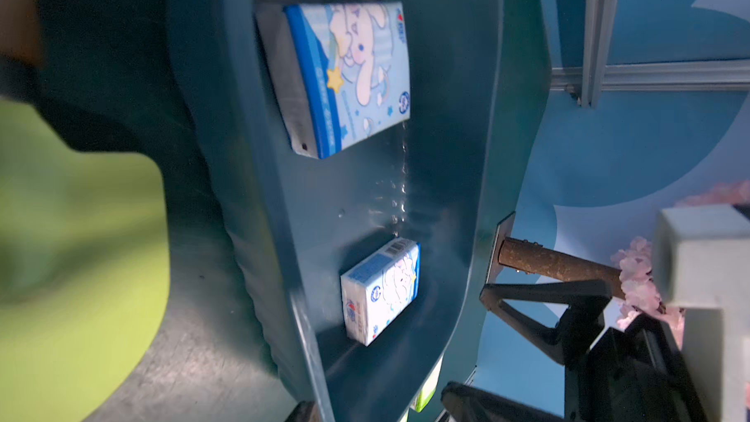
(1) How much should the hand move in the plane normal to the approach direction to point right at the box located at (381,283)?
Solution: You'd move 0.7 cm to the left and 2.5 cm down.
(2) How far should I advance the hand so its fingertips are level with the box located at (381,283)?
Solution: Still 10.0 cm.
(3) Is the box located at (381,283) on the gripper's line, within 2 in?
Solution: yes
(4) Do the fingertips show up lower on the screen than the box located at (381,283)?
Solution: Yes.
